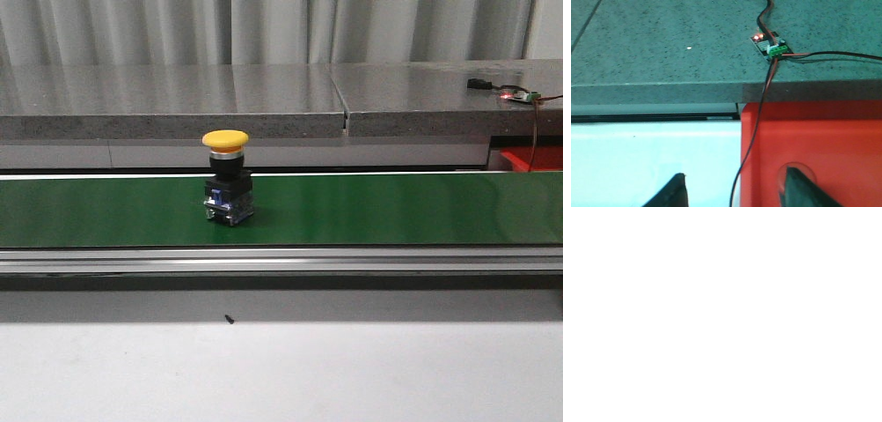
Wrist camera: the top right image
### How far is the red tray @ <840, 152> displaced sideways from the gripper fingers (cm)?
right by 13.4

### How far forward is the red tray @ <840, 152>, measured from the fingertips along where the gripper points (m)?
0.204

